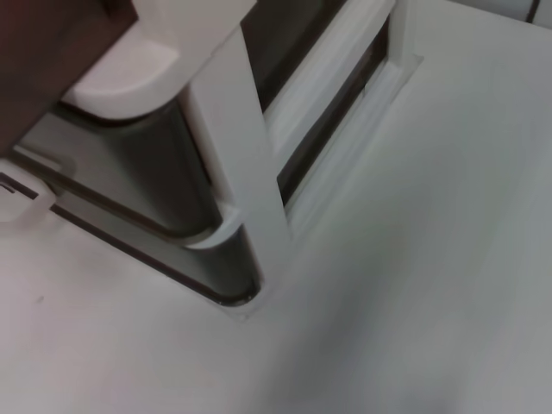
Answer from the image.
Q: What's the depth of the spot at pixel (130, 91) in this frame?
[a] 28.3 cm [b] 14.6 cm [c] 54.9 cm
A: b
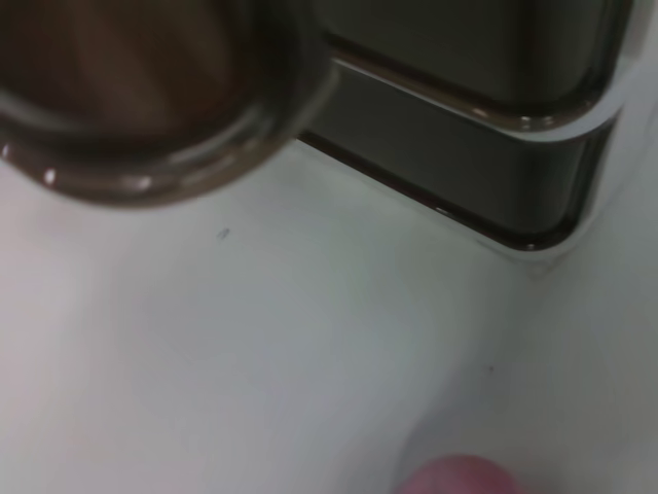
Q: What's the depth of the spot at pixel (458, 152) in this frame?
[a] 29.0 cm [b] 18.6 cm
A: b
